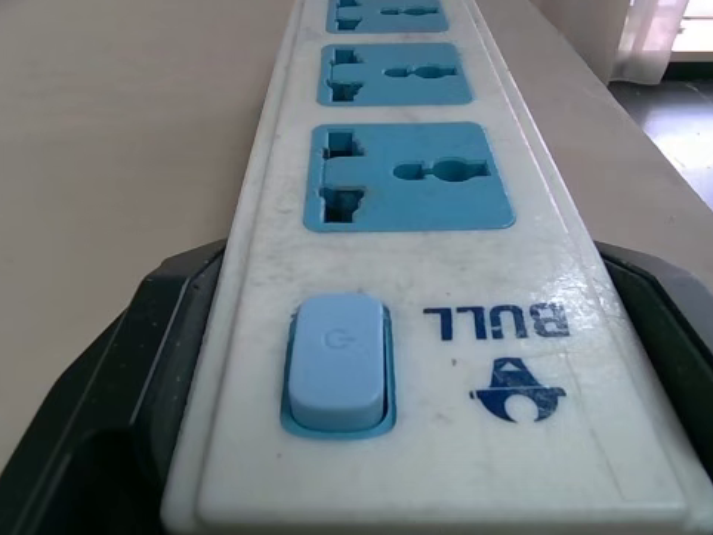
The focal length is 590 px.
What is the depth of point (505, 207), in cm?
9.3
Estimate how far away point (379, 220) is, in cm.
9.1
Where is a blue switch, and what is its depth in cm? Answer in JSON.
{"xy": [340, 364], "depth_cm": 6.6}
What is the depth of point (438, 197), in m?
0.096
